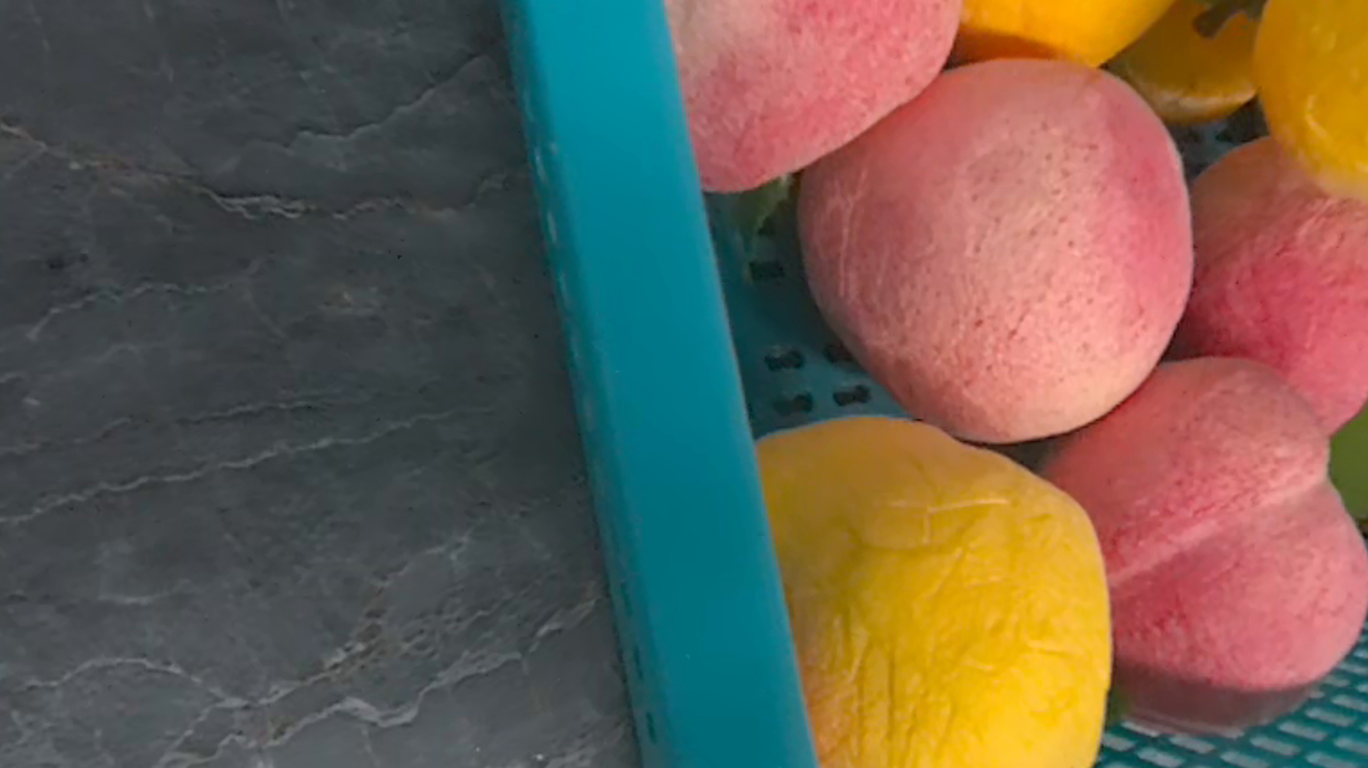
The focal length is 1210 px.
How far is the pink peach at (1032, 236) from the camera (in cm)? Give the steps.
Real size ≈ 7.0 cm
Endpoints: (860, 360), (1169, 139)
Size in the image = sqrt((1169 - 860)^2 + (360 - 139)^2) = 380 px
Depth = focal length * real size / size in the image = 1210 * 7.0 / 380 = 22.3 cm
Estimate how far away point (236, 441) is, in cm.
19.8
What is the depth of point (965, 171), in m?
0.214
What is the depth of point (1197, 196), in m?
0.282
